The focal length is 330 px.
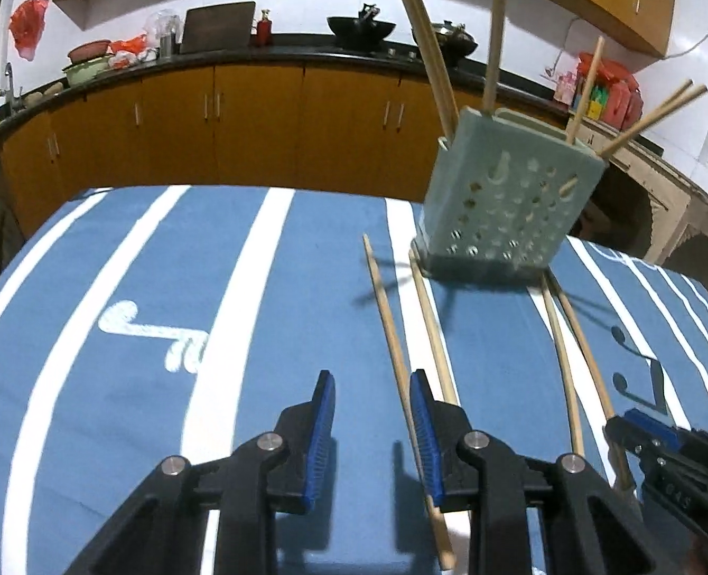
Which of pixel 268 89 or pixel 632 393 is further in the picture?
pixel 268 89

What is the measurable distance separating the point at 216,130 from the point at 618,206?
6.532ft

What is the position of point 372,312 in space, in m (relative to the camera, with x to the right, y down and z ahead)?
(0.014, 0.018, 0.235)

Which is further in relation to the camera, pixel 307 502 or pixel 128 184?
pixel 128 184

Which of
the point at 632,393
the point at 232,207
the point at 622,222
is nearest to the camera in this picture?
the point at 632,393

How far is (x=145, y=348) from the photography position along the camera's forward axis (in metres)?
0.183

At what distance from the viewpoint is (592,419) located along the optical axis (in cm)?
17.8

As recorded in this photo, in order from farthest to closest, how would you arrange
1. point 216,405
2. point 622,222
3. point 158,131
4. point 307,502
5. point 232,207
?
point 158,131, point 622,222, point 232,207, point 216,405, point 307,502

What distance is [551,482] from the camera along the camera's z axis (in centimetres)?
6.1

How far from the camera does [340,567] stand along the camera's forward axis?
4.27 inches

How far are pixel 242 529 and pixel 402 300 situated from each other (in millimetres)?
213

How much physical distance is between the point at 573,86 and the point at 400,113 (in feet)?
4.128

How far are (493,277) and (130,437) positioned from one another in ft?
1.003

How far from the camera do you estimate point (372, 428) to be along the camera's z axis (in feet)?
0.552

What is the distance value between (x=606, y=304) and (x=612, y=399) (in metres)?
0.143

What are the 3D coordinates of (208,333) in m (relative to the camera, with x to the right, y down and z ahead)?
(-0.098, 0.030, 0.201)

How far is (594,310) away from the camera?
275mm

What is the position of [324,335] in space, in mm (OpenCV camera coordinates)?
(-20, 32, 214)

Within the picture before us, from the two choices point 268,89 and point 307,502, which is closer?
point 307,502

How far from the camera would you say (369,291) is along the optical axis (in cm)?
25.2

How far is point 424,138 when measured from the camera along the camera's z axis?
1.271 meters

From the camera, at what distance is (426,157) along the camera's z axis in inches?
52.48

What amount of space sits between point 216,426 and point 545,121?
1.602m
